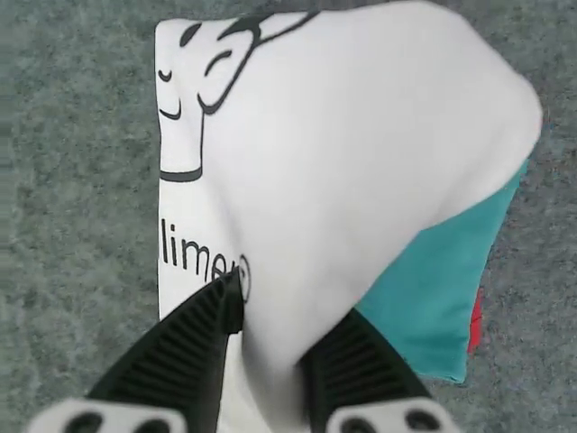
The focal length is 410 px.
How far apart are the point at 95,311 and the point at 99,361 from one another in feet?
0.10

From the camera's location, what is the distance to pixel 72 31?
0.25m

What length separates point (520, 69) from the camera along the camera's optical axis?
0.961ft

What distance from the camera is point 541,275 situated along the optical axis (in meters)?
0.30

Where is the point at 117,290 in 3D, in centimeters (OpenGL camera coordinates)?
(-11.4, -4.7, -25.8)

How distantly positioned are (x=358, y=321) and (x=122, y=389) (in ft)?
0.18

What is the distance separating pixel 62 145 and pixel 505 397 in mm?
349

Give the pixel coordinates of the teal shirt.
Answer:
(442, 289)

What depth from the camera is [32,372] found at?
252 millimetres

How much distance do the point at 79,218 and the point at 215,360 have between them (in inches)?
7.90

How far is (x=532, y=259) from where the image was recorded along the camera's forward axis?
0.30m

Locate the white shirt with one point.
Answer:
(361, 162)

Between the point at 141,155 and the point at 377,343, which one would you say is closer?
the point at 377,343

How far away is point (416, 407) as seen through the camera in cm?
7.6

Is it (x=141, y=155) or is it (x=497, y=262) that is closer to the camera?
(x=141, y=155)

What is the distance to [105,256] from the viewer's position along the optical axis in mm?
256

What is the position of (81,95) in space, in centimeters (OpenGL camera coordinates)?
(-13.3, 7.5, -25.2)

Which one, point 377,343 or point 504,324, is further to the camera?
point 504,324

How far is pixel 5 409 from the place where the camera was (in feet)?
0.82
